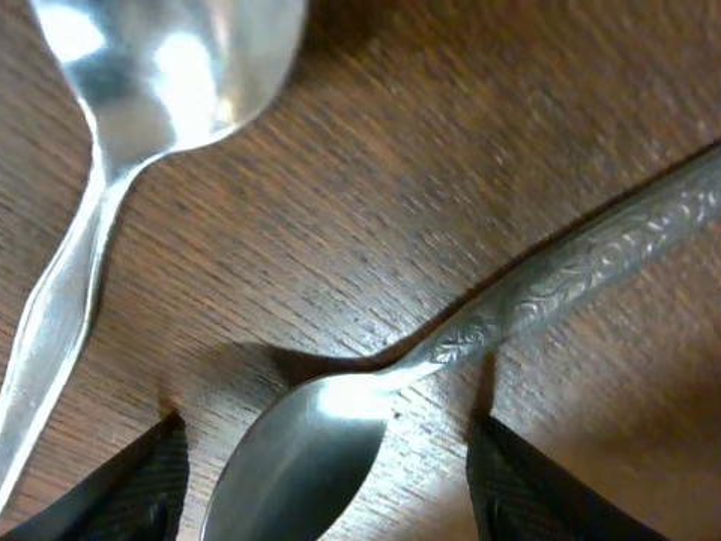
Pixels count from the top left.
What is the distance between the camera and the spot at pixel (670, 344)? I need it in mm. 89 millimetres.
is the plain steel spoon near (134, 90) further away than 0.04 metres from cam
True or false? True.
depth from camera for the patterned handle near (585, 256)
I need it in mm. 78 millimetres.
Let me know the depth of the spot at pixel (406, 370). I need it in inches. 3.5 inches.
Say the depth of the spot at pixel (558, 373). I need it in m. 0.091 metres.
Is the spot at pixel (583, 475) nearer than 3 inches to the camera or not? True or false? False.
